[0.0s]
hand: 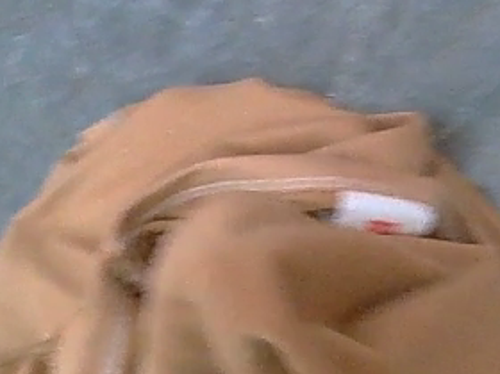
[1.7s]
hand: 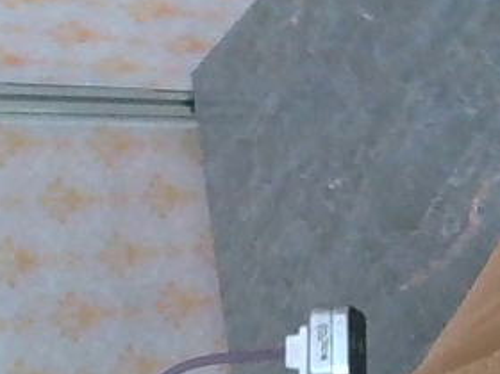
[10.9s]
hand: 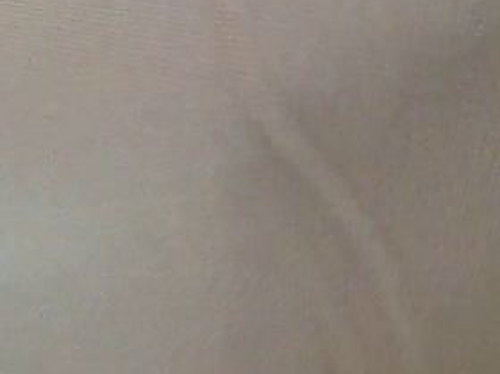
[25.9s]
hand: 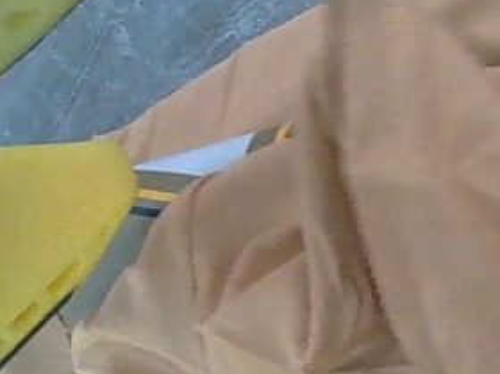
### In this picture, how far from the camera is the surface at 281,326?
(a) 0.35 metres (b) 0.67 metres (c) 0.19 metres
c

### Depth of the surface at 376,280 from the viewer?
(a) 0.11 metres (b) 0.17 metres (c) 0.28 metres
b

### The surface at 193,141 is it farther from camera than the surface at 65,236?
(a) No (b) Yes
b

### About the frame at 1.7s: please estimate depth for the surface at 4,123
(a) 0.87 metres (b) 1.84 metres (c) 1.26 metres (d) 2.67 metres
a

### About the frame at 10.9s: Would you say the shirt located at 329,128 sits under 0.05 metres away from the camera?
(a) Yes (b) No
b

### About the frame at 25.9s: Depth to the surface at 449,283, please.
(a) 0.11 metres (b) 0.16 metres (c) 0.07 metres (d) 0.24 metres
b

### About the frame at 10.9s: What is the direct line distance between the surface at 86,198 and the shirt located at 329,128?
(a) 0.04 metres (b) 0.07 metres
a

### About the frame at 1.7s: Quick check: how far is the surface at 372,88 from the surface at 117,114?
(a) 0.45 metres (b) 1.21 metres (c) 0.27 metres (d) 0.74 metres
a

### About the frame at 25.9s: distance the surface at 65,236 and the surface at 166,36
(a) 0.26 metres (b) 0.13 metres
b

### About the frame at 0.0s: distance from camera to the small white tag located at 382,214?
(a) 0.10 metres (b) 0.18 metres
b

